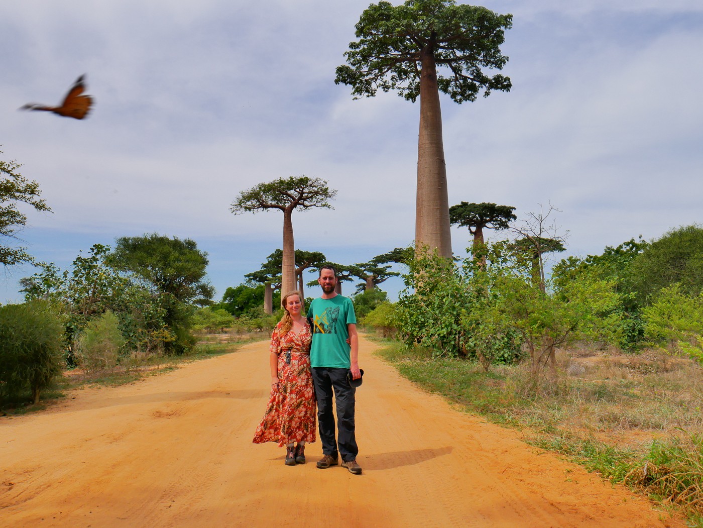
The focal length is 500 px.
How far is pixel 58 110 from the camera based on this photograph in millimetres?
2297

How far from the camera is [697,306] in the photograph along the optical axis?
8.88 m

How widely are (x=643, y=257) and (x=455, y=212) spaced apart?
28.0 feet

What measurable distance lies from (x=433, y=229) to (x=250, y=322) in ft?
62.1

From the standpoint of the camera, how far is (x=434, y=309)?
10789 mm

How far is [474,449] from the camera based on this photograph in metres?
4.16

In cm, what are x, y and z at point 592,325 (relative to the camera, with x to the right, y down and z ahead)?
(292, 74, 605)

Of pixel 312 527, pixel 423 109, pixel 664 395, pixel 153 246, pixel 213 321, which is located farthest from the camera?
pixel 213 321

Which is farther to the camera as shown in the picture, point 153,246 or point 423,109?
point 153,246

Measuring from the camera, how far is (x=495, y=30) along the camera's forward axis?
46.1 ft

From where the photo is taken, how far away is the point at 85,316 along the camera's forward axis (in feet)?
37.4

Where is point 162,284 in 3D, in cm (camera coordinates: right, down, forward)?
(-749, 80, 1981)

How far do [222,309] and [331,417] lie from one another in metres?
36.2

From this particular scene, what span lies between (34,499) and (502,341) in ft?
25.5

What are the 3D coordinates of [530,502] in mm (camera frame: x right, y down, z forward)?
(1088, 1447, 3041)

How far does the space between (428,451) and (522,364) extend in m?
5.80

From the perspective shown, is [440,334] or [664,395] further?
[440,334]

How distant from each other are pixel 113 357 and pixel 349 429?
322 inches

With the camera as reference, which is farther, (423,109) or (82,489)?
(423,109)

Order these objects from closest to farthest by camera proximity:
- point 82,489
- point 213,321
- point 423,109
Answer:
point 82,489 → point 423,109 → point 213,321

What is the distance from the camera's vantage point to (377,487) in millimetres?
3318

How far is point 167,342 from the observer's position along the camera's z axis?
15.9 metres

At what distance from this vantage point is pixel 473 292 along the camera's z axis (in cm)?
1012
